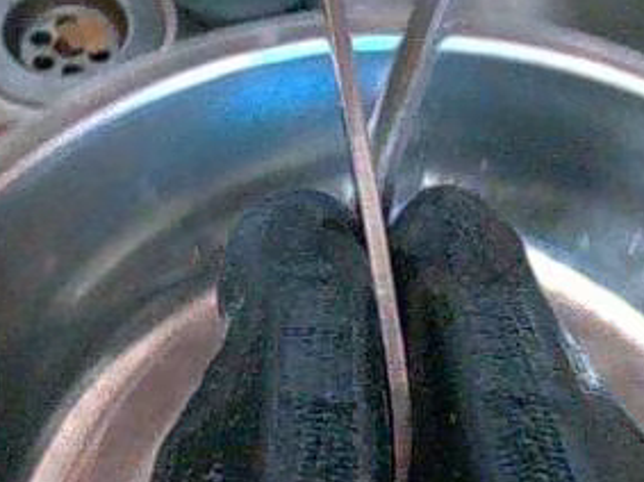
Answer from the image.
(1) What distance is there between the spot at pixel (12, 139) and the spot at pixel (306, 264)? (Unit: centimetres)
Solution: Best guess: 7.1 centimetres.
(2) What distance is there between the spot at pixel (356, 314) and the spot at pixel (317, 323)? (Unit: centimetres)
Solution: Best guess: 0.4 centimetres.
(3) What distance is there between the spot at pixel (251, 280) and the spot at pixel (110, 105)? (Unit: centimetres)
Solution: Best guess: 6.6 centimetres.
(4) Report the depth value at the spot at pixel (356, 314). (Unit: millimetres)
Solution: I'd estimate 73 millimetres.
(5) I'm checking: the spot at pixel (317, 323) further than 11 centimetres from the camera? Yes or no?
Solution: No.
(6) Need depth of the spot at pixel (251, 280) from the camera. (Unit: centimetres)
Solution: It's about 7.9 centimetres away.
